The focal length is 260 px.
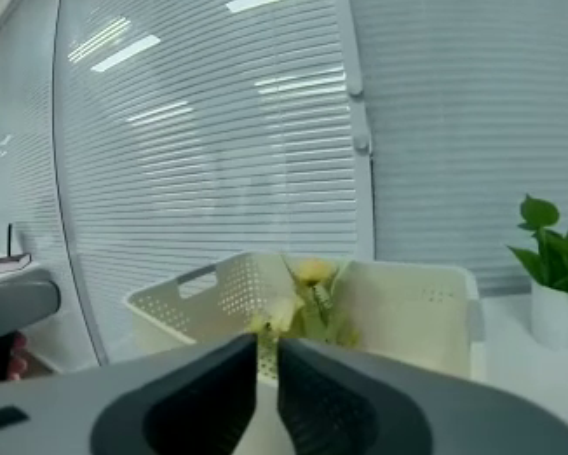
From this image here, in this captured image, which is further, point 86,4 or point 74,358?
point 74,358

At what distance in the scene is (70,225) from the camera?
2.812 ft

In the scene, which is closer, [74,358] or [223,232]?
[223,232]

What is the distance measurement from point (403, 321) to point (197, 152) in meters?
0.570

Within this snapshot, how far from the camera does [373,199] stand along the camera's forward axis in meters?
0.511

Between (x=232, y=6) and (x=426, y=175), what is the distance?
598 mm

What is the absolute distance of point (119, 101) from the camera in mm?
667

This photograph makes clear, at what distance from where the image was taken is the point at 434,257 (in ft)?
1.641

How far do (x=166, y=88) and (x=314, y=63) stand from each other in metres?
0.398

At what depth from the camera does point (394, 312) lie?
343mm

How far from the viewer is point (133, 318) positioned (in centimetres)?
26.8

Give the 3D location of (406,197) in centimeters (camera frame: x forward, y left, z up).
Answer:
(49.6, -24.6, 5.7)

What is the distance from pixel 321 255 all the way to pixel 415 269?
27.3 centimetres

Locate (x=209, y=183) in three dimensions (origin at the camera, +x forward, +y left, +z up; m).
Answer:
(0.628, 0.183, 0.107)

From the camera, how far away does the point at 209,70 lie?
56.6 centimetres

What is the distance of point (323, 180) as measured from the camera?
0.544 m

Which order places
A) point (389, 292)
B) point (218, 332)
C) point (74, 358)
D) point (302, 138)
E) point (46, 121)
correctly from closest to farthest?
point (389, 292), point (218, 332), point (302, 138), point (46, 121), point (74, 358)

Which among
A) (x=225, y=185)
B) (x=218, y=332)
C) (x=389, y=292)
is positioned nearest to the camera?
(x=389, y=292)

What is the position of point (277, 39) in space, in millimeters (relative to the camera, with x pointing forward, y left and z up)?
(505, 13, 418)

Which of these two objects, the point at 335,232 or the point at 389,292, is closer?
the point at 389,292

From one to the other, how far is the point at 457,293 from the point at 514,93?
1.410 feet

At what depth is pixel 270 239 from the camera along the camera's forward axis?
608mm

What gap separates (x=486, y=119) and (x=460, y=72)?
0.106m
